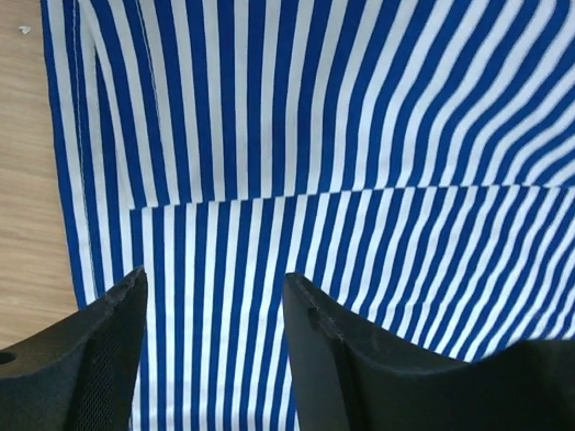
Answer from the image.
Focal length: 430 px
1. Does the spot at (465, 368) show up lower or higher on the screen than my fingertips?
lower
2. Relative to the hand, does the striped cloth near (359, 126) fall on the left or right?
right
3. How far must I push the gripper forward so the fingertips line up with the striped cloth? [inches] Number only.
2.2
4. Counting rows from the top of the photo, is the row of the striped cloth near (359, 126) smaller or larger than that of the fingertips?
smaller
